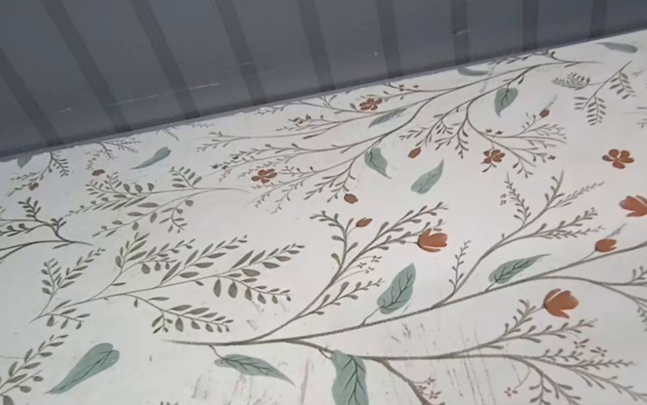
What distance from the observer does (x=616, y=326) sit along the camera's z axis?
0.675ft

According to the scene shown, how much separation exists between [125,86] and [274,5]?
128 mm

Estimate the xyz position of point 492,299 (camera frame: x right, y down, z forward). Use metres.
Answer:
(0.080, 0.042, 0.237)

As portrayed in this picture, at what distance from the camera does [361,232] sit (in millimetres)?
299

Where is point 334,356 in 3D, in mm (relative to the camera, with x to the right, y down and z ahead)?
(5, 66, 239)

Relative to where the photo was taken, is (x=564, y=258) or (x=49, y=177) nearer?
(x=564, y=258)

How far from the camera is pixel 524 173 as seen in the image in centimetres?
30.3

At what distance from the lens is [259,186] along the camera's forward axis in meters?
0.362

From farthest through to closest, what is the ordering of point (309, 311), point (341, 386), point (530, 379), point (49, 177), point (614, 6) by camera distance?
1. point (49, 177)
2. point (614, 6)
3. point (309, 311)
4. point (341, 386)
5. point (530, 379)

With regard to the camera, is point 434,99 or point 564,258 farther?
point 434,99

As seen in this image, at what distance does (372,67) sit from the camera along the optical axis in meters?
0.418

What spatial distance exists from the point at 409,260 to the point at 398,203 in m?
0.048

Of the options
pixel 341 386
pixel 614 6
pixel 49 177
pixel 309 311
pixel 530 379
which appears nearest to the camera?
pixel 530 379

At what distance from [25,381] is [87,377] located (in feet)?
0.102

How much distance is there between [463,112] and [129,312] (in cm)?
24.1

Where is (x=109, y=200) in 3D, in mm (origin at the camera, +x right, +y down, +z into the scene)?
(-134, 3, 392)

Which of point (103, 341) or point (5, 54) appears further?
point (5, 54)

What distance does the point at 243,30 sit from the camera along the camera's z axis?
1.367ft

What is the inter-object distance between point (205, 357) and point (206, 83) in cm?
23.4

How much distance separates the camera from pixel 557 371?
198 millimetres

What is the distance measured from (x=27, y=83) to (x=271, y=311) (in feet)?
0.943

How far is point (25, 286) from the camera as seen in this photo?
1.107 ft

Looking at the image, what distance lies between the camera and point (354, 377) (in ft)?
0.742
